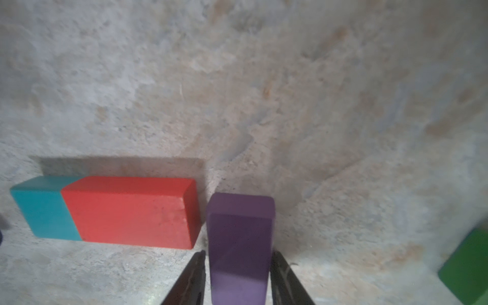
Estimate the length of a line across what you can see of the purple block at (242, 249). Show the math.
True size ≈ 2.8 cm
Edges: (208, 248), (271, 250)
Size in pixels = sqrt((271 - 208)^2 + (250 - 248)^2) = 63 px
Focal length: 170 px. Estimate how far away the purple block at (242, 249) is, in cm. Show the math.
Depth = focal length * true size / size in pixels = 170 * 2.8 / 63 = 7.6 cm
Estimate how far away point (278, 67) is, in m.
0.066
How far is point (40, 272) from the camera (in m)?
0.138
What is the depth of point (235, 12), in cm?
6.2
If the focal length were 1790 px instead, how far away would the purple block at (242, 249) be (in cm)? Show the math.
Depth = focal length * true size / size in pixels = 1790 * 2.8 / 63 = 79.6 cm
